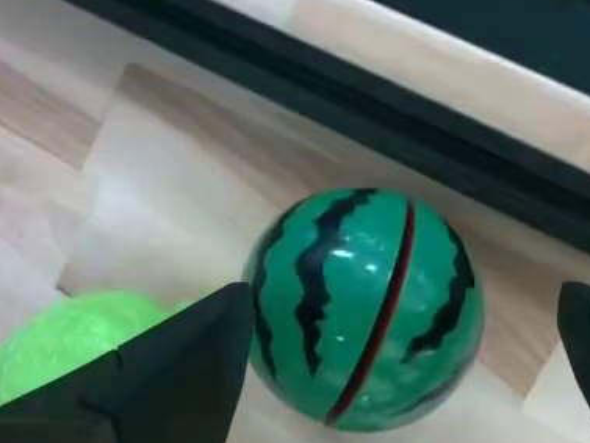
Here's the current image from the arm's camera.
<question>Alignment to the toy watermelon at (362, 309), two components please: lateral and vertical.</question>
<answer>left by 1.3 cm, then down by 0.1 cm</answer>
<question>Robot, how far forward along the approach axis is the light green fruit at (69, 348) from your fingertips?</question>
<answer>2.4 cm</answer>
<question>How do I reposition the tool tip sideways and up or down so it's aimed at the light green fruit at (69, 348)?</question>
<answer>left by 9.5 cm, then down by 2.8 cm</answer>
